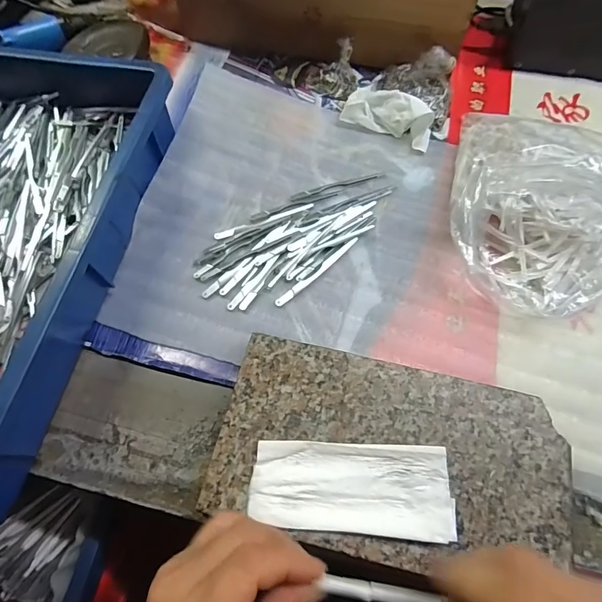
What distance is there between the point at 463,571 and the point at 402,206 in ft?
1.038

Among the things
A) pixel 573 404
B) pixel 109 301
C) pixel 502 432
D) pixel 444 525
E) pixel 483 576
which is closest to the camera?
pixel 483 576

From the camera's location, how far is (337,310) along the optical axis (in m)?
0.353

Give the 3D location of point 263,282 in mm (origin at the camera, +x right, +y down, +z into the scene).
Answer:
(-35, -17, 362)

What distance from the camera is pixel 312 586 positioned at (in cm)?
19.7

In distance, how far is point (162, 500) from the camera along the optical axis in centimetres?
29.6

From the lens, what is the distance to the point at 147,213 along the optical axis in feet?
1.287

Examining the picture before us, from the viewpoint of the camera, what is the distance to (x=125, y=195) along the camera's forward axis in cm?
35.7

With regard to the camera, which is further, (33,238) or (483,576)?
(33,238)

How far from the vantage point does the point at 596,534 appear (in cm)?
27.8

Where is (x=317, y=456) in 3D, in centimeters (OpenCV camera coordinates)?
(1.2, 11.0, 27.3)

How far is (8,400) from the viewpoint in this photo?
0.836ft

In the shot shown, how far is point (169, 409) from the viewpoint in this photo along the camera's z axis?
0.323 m

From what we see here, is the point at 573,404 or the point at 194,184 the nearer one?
the point at 573,404

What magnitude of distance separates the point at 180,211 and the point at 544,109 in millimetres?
425

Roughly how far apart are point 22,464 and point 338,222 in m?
0.328

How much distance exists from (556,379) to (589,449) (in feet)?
0.182

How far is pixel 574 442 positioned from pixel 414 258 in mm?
195

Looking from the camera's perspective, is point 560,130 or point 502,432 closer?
point 502,432

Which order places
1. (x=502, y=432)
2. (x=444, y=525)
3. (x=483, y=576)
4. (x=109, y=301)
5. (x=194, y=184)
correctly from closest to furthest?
(x=483, y=576), (x=444, y=525), (x=502, y=432), (x=109, y=301), (x=194, y=184)

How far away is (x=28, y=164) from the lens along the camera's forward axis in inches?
15.61

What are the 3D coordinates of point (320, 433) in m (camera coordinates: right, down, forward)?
(0.014, 0.096, 0.282)

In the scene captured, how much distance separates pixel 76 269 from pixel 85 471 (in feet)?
0.523
